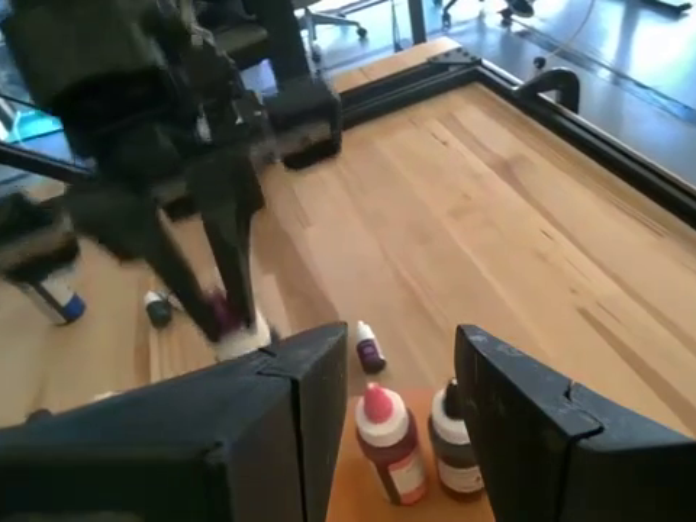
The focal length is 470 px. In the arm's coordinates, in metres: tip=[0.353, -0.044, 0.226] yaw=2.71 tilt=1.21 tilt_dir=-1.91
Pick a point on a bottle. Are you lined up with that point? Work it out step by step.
Bottle: at (387, 432)
Where the gripper would land if lowered straight down: below the picture
Offset right in the picture ≈ -0.032 m
Offset up in the picture ≈ 0.050 m
Picture right, in the arm's axes = (cos(yaw), sin(yaw)) = (cos(2.71), sin(2.71)) = (-0.908, 0.418)
Picture up, in the arm's axes = (-sin(yaw), cos(yaw)) = (-0.418, -0.908)
Move = offset right · picture right + offset up · picture up = -0.032 · (-0.908, 0.418) + 0.050 · (-0.418, -0.908) = (0.008, -0.059) m
Goal = tip + move = (0.353, -0.044) + (0.008, -0.059) = (0.361, -0.103) m
Distance to move = √(0.008² + (-0.059)²) = 0.060 m
Lined up (within 0.02 m)? 0.060 ≥ 0.02, so no
